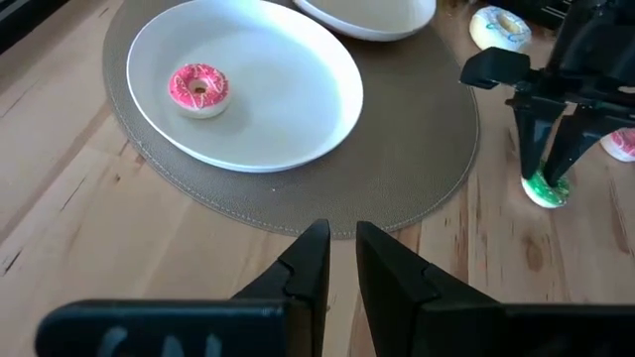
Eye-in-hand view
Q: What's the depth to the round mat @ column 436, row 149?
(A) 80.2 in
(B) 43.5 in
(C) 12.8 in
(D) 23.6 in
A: C
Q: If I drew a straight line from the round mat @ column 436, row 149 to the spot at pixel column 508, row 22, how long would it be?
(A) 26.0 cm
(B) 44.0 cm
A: A
